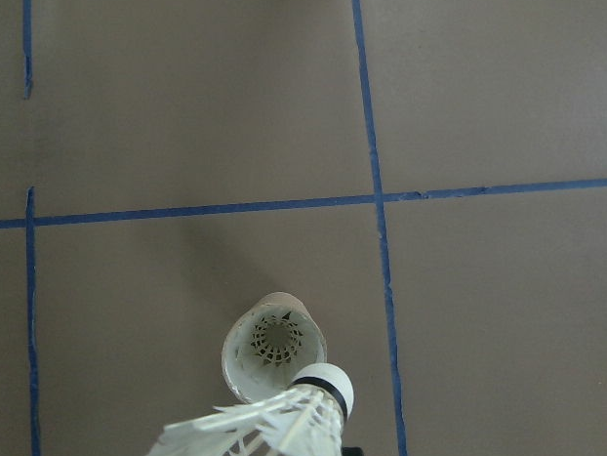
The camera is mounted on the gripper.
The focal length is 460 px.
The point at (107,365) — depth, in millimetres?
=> 504
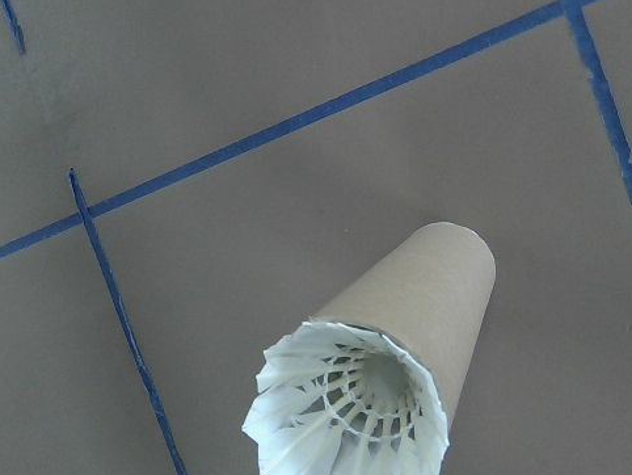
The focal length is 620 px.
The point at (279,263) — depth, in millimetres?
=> 468
